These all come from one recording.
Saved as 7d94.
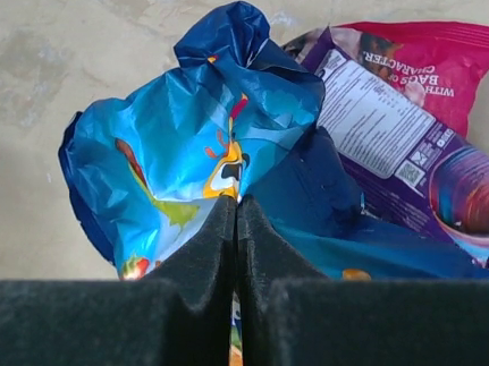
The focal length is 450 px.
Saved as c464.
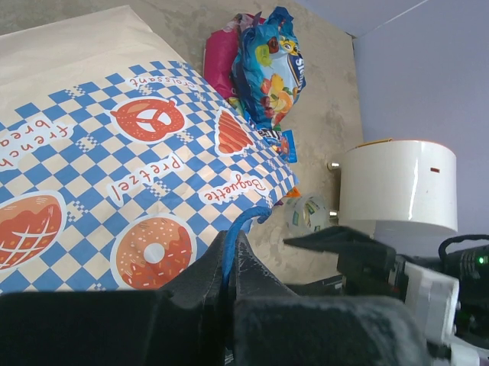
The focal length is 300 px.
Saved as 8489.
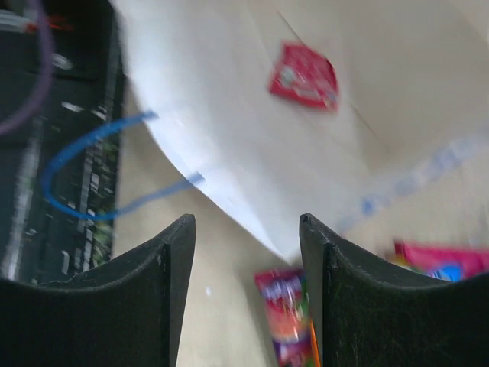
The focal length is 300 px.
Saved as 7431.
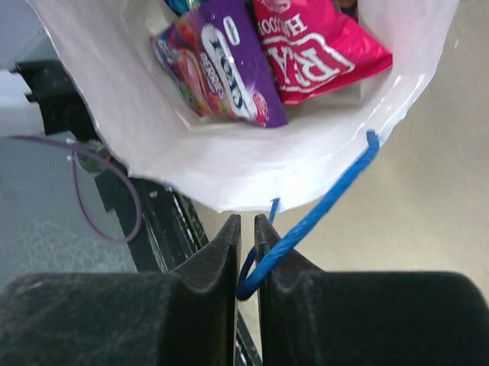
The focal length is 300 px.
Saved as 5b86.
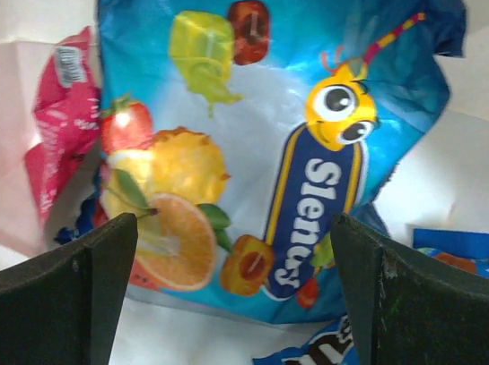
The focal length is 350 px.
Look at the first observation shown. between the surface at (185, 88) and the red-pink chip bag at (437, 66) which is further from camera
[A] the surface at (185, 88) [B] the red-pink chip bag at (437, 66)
B
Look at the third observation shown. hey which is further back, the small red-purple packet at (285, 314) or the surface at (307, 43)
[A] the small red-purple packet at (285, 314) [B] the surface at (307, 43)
B
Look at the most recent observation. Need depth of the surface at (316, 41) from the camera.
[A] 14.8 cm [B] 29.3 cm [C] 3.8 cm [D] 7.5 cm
A
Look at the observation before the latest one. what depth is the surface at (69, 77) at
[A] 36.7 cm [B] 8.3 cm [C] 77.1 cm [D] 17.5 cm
A
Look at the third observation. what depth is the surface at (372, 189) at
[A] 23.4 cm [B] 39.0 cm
B
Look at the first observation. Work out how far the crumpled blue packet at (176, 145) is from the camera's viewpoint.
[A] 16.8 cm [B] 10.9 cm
A
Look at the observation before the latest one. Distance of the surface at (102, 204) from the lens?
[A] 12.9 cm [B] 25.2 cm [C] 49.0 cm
C
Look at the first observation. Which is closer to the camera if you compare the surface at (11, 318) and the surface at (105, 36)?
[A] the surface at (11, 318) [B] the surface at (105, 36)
A
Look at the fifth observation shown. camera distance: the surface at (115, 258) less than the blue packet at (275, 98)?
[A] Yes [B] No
A
